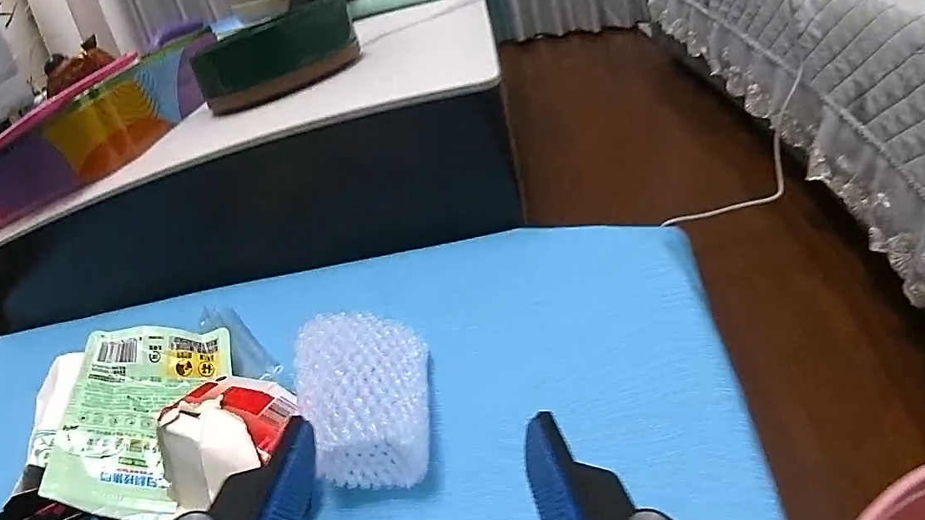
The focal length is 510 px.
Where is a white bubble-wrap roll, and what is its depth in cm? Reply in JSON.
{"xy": [365, 404], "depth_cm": 19.8}
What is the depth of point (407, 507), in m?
0.195
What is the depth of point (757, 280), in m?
0.637
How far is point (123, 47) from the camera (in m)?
1.613
